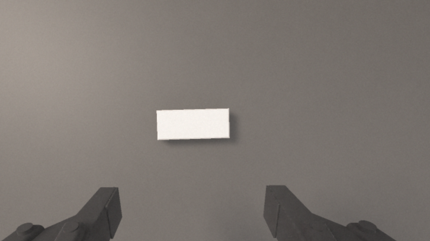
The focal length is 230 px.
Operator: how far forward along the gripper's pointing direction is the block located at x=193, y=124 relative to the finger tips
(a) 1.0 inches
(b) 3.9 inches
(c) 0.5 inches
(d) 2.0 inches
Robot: (b) 3.9 inches
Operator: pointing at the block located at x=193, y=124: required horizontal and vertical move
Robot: 0.1 inches to the right / 0.4 inches up
